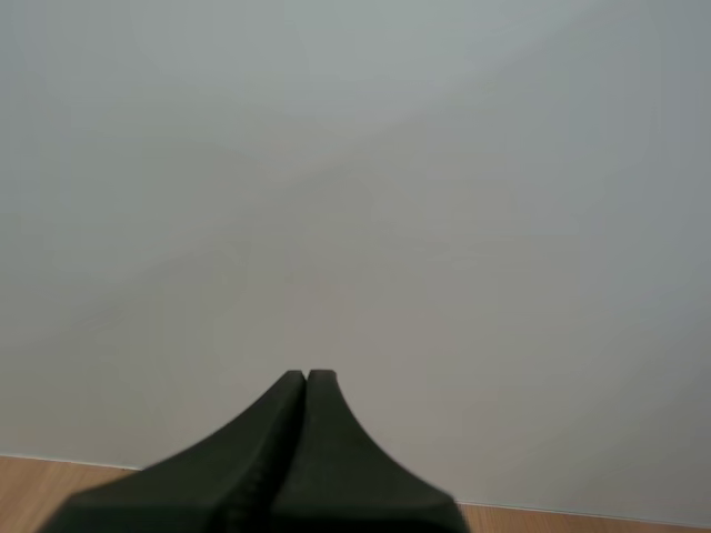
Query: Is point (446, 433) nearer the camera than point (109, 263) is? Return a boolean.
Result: False
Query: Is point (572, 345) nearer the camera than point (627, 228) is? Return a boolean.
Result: False
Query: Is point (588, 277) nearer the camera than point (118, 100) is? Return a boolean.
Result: False
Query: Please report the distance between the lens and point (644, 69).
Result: Its depth is about 22.7 cm.
